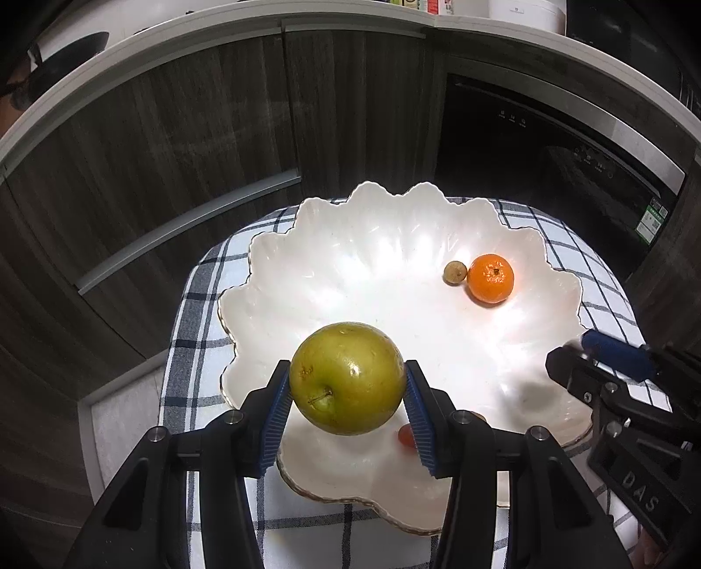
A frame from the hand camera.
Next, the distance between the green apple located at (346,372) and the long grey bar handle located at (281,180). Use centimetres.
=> Roughly 53.9 centimetres in a straight line.
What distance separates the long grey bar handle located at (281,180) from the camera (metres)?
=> The depth is 0.529 metres.
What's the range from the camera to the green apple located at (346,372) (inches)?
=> About 3.5 inches.
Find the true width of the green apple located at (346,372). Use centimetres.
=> Roughly 4.5 centimetres.
